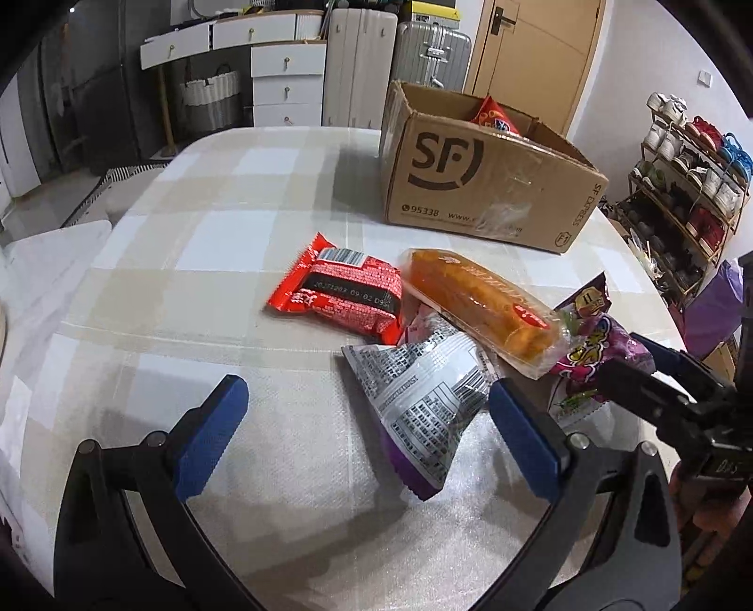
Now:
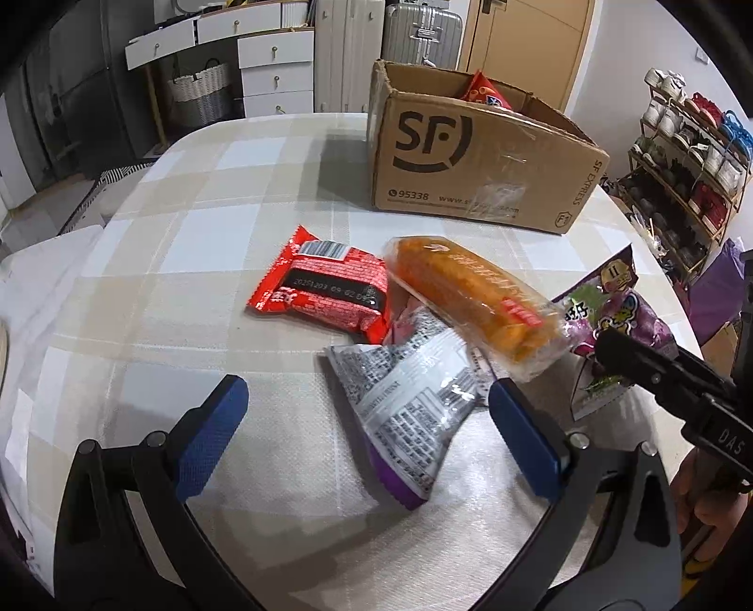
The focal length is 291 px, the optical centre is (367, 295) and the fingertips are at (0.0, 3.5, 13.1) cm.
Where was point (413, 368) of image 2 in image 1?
[430, 364]
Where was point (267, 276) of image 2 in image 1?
[286, 278]
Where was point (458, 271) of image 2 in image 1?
[470, 280]
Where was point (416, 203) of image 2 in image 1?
[426, 219]
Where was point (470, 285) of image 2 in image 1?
[481, 293]
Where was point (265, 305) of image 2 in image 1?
[285, 305]
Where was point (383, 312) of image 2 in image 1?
[398, 317]
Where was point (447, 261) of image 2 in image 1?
[459, 271]
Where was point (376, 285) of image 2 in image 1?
[392, 291]
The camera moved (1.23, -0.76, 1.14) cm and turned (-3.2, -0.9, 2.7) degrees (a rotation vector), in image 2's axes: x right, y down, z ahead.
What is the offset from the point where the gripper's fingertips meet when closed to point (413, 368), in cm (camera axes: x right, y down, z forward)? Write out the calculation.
Same point in image 1: (430, 364)
Lens distortion: small
Corrected for the turn = (430, 364) rotated by (3.2, 0.9, -2.7) degrees = (437, 344)
Disparity in x = 437 − 413 = 24 px
Pixels from centre = 437 − 367 = 70 px
Depth = (focal length × move right − pixels from centre × move ahead) ÷ disparity = (291 × 1.23 − 70 × 1.14) ÷ 24 = (357.93 − 79.8) ÷ 24 = 278.13 ÷ 24 = 11.6 cm
Right of the camera = (x − centre x) × depth ÷ focal length = (413 − 367) × 11.6 ÷ 291 = 1.8 cm
Down from the camera = (y − centre y) × depth ÷ focal length = (368 − 295) × 11.6 ÷ 291 = 2.9 cm
Offset = (right, down, depth) − fingertips = (1.8, 2.9, 11.6) − (0.0, 3.5, 13.1) = (1.8, -0.6, -1.5) cm
Between the fingers? yes
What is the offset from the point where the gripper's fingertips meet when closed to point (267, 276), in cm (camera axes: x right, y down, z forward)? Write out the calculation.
Same point in image 1: (286, 278)
Lens distortion: too large to triangulate
Estimated depth ≈ 18.2 cm
Right of the camera ≈ -6.6 cm
Down from the camera ≈ -1.2 cm
Offset = (right, down, depth) − fingertips = (-6.6, -1.2, 18.2) − (0.0, 3.5, 13.1) = (-6.6, -4.7, 5.1) cm
Between the fingers? no
